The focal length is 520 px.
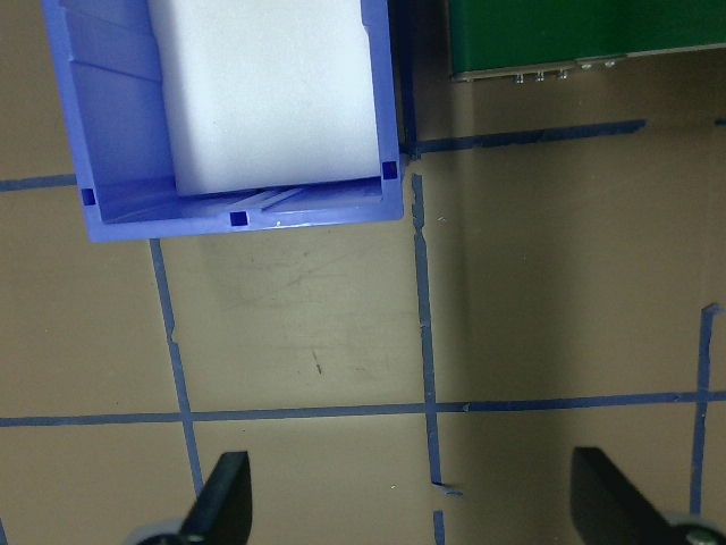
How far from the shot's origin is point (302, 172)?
0.404 m

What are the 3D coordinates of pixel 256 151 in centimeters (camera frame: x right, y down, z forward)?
(-8.5, -9.3, 40.4)

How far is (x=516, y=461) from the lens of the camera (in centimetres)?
45.7

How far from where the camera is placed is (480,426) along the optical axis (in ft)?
1.484

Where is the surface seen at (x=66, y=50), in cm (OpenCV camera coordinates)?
(-17.2, -12.7, 29.8)

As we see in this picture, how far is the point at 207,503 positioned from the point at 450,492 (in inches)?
15.73

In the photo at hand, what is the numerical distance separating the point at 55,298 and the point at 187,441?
0.575 feet

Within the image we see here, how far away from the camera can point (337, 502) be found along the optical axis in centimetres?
48.7

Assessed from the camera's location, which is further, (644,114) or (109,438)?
(109,438)

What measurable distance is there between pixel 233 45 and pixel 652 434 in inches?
17.96

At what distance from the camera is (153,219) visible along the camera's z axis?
1.002 feet

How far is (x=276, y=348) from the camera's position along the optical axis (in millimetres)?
455

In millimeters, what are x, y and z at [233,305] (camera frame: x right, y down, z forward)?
(-115, 28, 451)

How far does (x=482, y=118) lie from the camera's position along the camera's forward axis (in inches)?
15.41

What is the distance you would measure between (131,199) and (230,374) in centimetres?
18.8

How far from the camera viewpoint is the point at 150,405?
0.483 metres

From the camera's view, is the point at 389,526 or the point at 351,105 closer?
the point at 351,105

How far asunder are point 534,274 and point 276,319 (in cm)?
21.7

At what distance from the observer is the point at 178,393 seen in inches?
18.77

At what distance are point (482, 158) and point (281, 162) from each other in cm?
15.3
